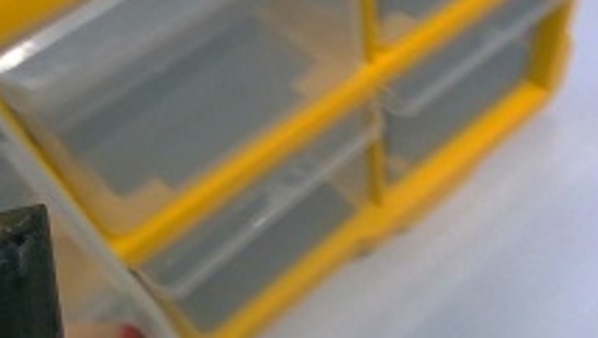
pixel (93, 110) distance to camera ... 16.9cm
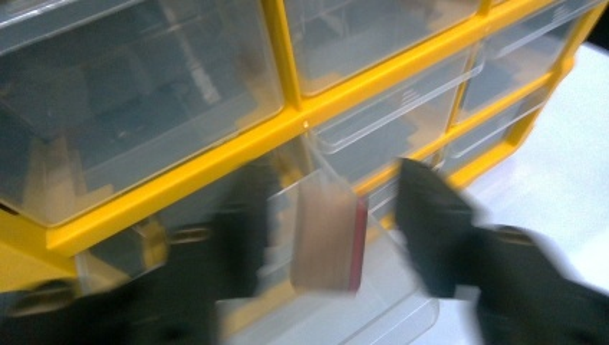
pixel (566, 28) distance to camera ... 23.2cm
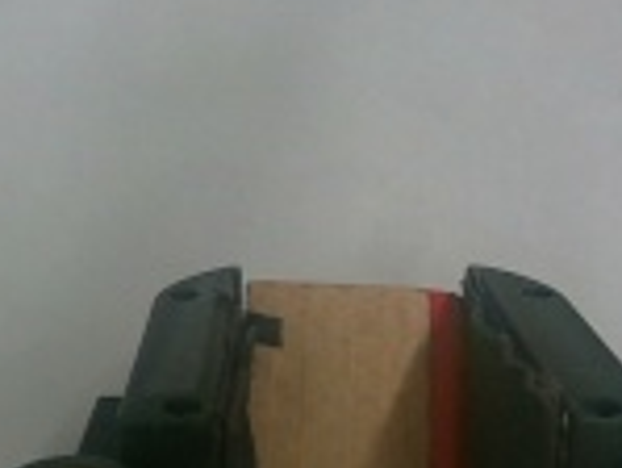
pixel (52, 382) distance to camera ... 13.9cm
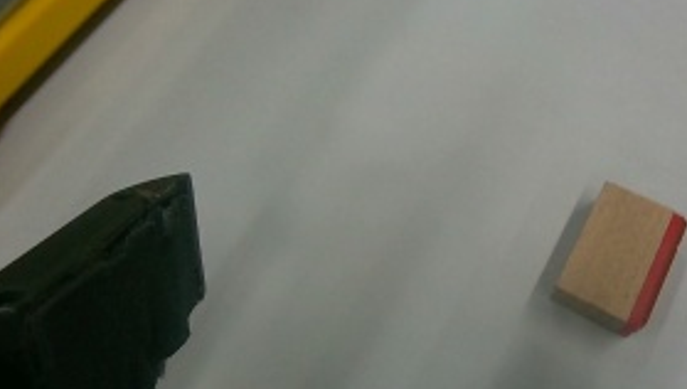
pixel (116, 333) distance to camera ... 7.1cm
